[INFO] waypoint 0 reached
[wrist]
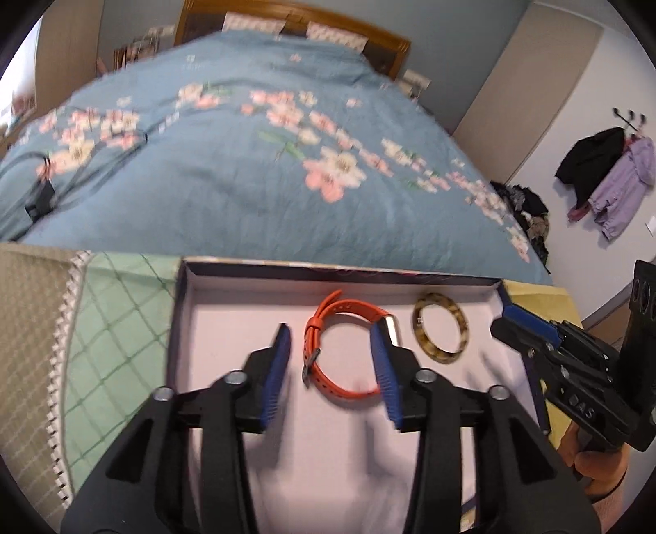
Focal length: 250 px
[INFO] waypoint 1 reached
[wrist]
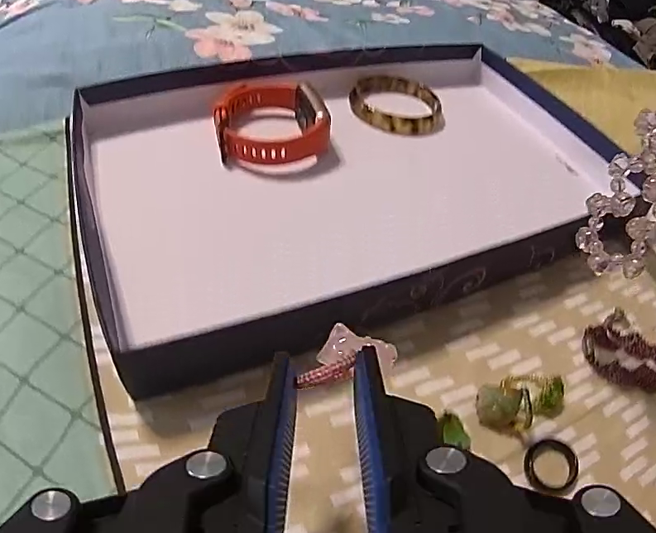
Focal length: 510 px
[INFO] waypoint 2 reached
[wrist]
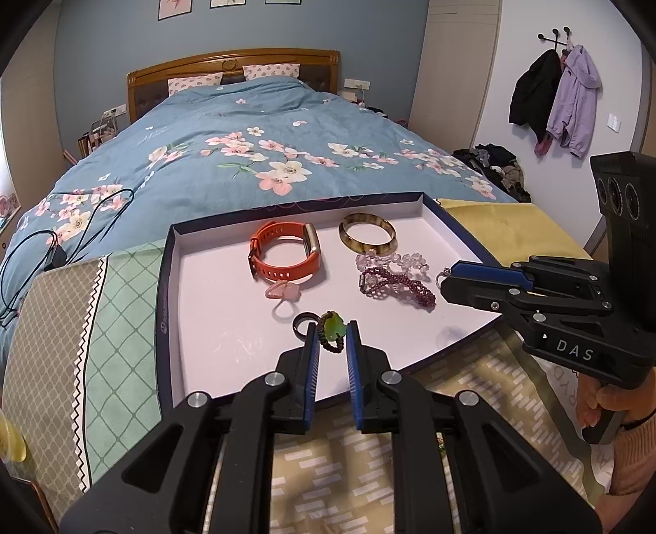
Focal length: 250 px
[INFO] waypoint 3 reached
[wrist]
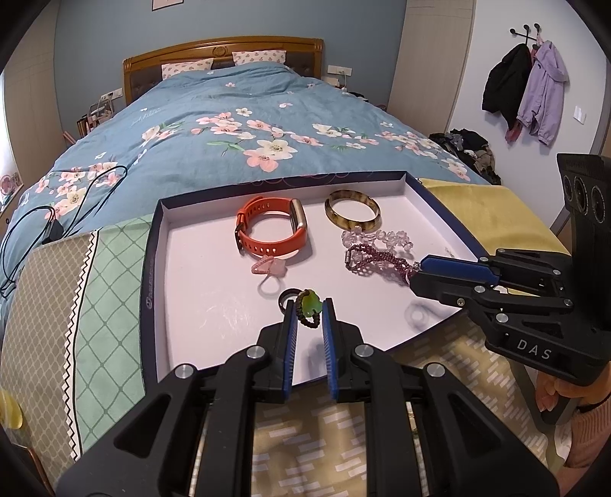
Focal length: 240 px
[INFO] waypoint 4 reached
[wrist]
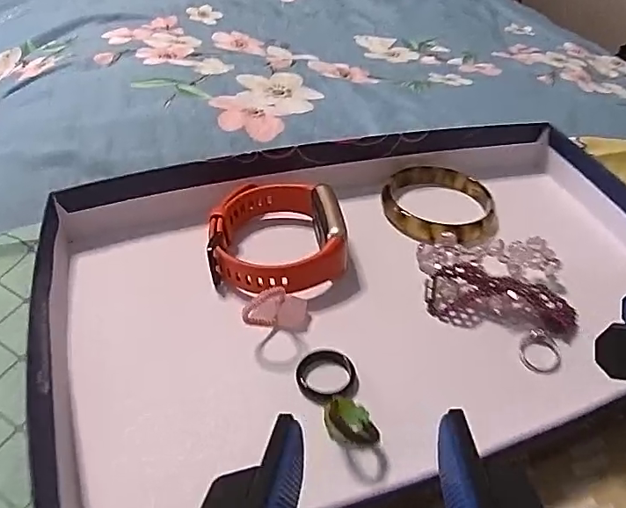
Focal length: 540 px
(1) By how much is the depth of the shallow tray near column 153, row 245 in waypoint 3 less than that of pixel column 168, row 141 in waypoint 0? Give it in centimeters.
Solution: 13.1 centimeters
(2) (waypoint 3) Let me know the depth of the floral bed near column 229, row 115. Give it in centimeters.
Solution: 63.7 centimeters
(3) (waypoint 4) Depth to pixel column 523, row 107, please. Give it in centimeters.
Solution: 61.0 centimeters
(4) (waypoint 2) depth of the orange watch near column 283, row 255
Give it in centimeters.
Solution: 23.7 centimeters
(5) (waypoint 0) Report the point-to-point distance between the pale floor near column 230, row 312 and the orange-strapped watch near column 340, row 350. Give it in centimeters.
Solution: 7.5 centimeters
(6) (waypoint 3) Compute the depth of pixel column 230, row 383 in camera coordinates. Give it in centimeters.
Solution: 6.2 centimeters
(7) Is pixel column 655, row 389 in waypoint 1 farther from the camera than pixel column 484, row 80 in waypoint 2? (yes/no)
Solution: No
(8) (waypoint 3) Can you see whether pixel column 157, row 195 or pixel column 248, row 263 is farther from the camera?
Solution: Pixel column 157, row 195
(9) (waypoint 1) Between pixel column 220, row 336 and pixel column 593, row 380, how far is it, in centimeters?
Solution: 15.6 centimeters
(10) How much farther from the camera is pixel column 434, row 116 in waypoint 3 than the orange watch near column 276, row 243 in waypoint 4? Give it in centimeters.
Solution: 140.1 centimeters
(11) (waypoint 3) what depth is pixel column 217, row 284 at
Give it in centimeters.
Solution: 17.4 centimeters
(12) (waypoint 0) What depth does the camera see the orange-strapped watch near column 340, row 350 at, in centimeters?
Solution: 15.8 centimeters
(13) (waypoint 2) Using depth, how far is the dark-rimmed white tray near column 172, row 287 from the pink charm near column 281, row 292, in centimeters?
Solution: 9.4 centimeters
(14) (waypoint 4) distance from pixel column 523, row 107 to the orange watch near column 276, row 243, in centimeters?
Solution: 47.4 centimeters
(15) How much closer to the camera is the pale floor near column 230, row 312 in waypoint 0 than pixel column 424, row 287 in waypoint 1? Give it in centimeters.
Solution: 4.8 centimeters
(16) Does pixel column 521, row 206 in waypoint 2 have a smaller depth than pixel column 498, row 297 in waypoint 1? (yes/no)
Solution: No
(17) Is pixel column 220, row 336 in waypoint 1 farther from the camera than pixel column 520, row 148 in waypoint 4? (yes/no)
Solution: No
